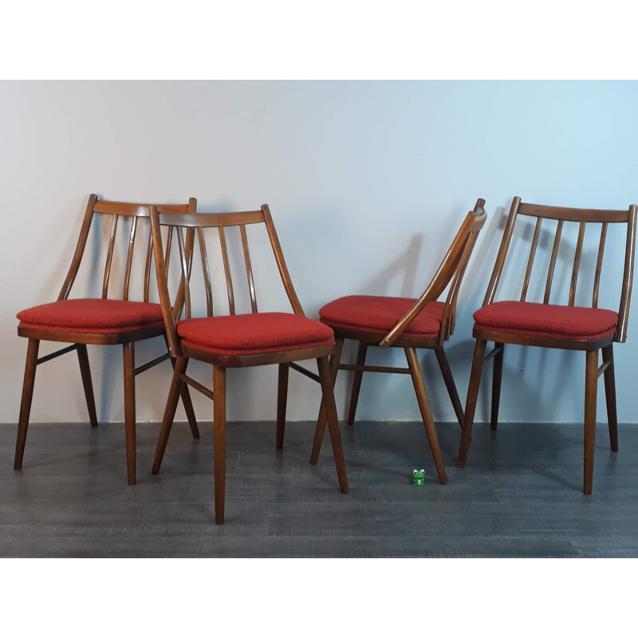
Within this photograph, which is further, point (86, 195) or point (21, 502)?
point (86, 195)

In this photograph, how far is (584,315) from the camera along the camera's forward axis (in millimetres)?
2311

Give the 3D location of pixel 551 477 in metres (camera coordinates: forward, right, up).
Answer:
(2.34, 0.76, -0.52)

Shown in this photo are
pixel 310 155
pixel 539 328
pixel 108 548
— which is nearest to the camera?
pixel 108 548

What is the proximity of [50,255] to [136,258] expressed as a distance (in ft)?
1.08

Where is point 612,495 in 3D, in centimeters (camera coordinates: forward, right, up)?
(220, 91, -55)

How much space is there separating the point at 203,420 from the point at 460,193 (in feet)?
4.43

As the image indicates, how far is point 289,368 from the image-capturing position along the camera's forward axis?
2.86m

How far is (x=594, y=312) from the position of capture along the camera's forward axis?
2.39 m

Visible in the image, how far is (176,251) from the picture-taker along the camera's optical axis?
272cm

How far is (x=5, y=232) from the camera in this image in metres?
2.72

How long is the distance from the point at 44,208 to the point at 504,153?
1767 millimetres

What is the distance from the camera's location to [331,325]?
2.34 meters

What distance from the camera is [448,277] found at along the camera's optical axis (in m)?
2.17

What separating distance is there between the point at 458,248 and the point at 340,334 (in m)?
0.50

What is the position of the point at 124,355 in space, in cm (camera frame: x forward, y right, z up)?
(226, -62, -12)

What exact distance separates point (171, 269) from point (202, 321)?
0.67m

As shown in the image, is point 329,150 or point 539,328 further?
point 329,150

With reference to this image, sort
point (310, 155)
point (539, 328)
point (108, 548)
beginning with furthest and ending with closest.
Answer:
1. point (310, 155)
2. point (539, 328)
3. point (108, 548)

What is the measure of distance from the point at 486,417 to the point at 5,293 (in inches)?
77.1

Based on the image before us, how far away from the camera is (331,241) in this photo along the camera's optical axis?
2758mm

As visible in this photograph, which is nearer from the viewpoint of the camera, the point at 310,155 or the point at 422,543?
the point at 422,543

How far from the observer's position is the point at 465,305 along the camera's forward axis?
2.83 metres
